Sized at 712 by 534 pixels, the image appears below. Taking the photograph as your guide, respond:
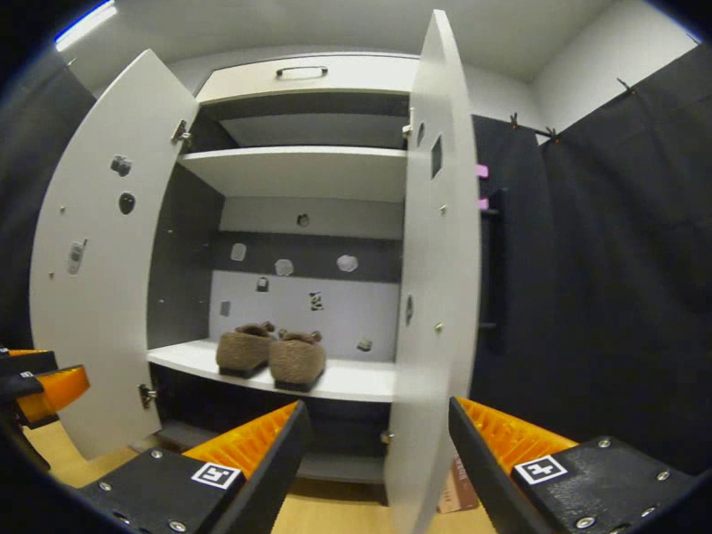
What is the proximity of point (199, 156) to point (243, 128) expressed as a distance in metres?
0.20

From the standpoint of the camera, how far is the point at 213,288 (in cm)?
75.9

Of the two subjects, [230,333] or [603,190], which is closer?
[230,333]

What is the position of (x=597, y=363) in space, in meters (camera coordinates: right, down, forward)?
(0.726, 0.337, 0.598)

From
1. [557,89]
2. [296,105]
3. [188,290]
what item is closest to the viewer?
[296,105]

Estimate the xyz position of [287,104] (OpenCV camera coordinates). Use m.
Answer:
(-0.153, -0.394, 0.516)

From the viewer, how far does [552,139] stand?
2.868 ft

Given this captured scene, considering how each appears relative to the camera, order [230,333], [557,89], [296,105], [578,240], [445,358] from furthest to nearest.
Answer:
[557,89]
[578,240]
[296,105]
[230,333]
[445,358]

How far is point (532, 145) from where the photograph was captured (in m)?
0.87

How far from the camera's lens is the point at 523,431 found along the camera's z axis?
0.09 metres

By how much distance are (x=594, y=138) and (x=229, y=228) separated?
50.43 inches

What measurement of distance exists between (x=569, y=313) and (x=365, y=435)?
747 millimetres

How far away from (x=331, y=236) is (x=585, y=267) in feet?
2.65

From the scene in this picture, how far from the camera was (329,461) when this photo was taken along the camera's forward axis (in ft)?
1.45

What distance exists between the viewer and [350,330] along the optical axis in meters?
0.73

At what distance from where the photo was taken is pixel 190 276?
63.7cm

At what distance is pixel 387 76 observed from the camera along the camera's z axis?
0.45 metres

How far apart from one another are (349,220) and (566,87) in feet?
5.64

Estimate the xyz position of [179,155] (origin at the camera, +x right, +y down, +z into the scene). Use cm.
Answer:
(-37.6, -26.2, 48.2)

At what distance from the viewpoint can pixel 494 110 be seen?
139.4 centimetres

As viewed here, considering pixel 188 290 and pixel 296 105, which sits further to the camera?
pixel 188 290

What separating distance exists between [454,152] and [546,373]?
894 mm

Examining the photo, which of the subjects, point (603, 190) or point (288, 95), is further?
point (603, 190)
